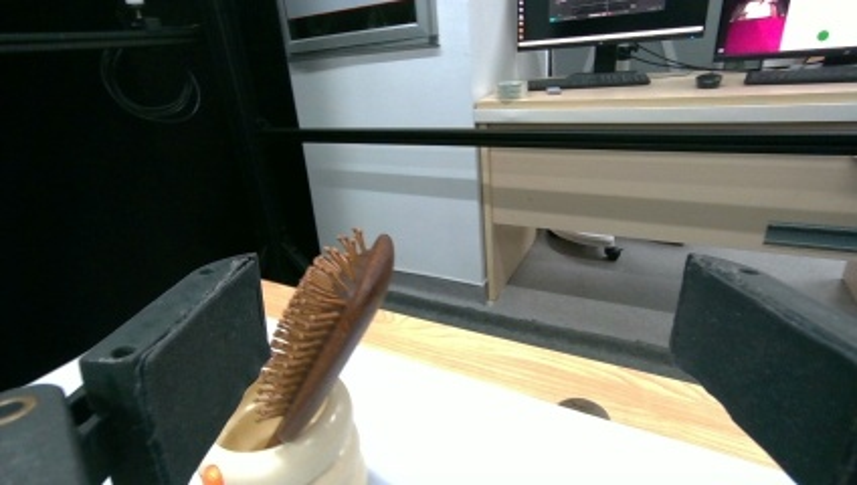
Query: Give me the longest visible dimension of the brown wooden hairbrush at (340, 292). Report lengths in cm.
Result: 10.6 cm
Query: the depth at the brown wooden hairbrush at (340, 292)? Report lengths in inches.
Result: 8.6 in
